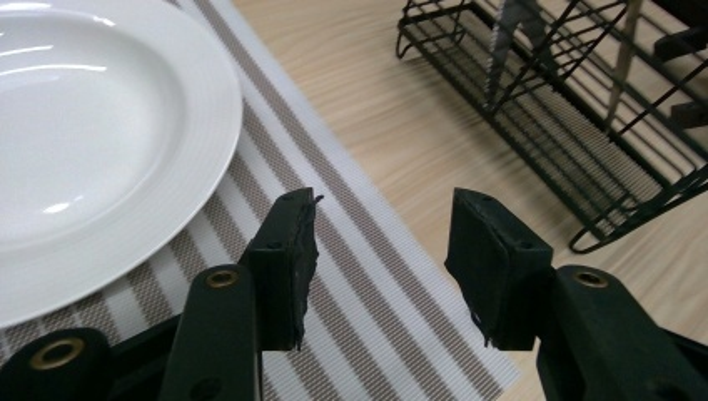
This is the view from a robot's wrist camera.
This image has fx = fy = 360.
[INFO] range to the serrated knife blade @ (505,37) (inches): 8.7
[INFO] nearer of the point at (242,311) and the point at (261,116): point at (242,311)
[INFO] measured depth of the point at (344,246) (inches): 7.9
[INFO] the point at (154,256) range from camera (inches): 7.0
